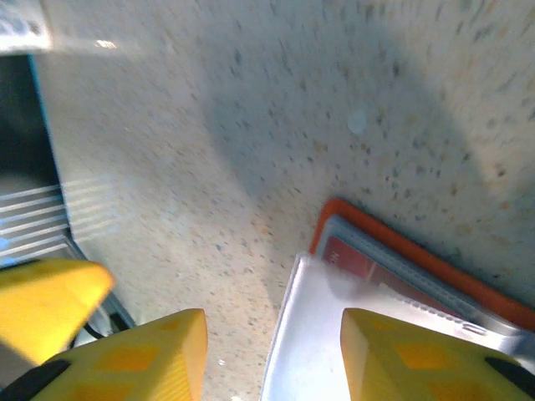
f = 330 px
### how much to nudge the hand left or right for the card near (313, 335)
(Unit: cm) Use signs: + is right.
+1.7

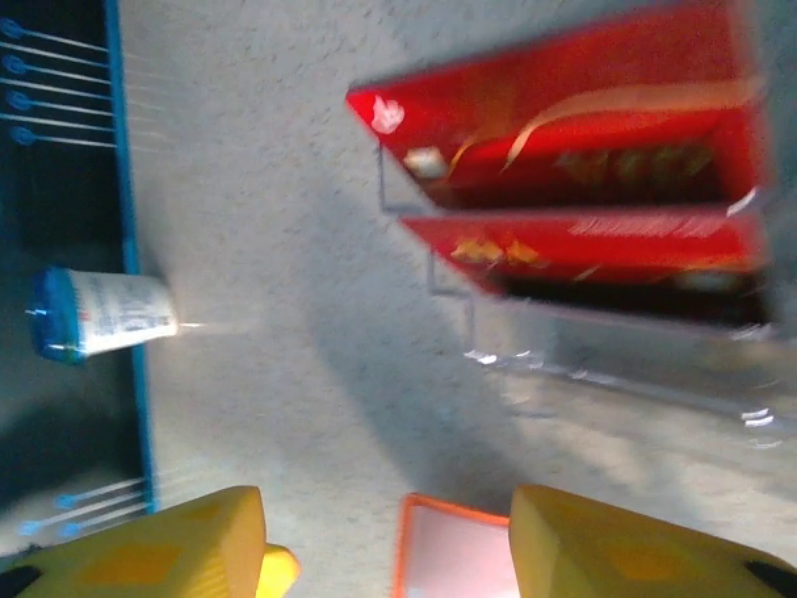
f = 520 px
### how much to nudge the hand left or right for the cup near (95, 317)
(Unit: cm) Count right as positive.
-25.7

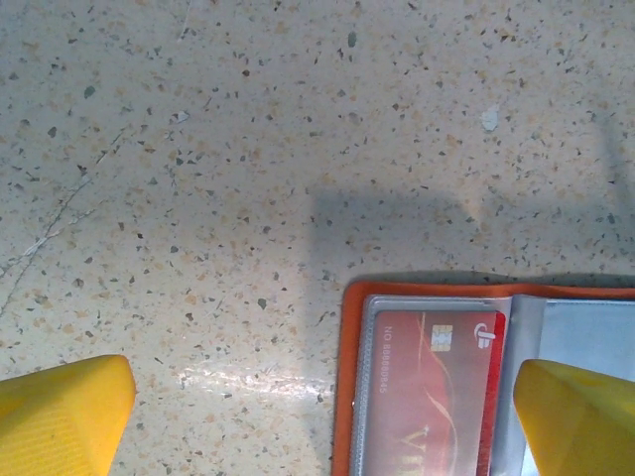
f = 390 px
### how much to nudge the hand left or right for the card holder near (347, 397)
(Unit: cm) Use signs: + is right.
+1.0

